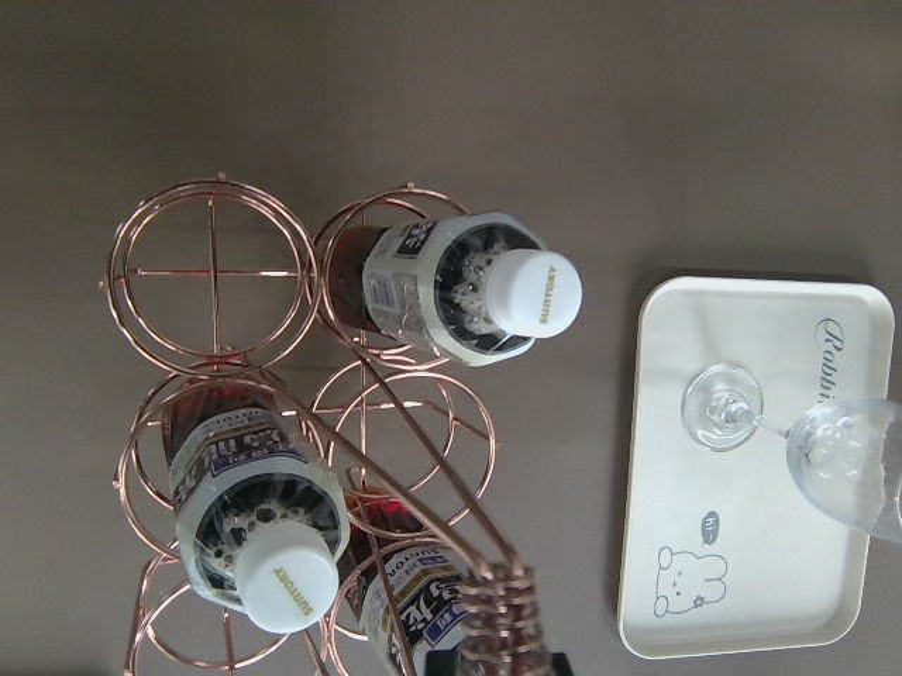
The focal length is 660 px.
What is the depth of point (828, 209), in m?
0.519
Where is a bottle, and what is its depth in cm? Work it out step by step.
Pixel: (468, 289)
Edge pixels: (448, 218), (463, 363)
Size in pixels = √((463 − 448)² + (363 − 218)²) = 146 px
Physical size ≈ 5.9 cm
Depth = focal length × physical size ÷ size in pixels = 660 × 5.9 ÷ 146 = 26.7 cm
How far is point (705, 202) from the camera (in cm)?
50.0
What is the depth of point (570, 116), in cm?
47.4
